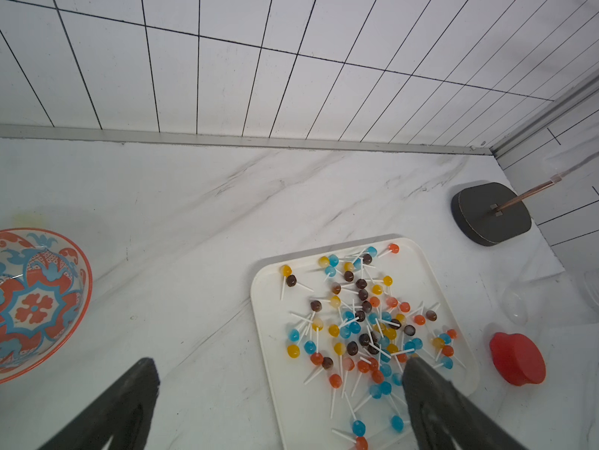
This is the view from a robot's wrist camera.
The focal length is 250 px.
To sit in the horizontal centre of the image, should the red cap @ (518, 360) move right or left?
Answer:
left
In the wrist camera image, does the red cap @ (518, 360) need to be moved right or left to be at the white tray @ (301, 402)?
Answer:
left
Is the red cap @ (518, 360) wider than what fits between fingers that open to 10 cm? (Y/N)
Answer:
N
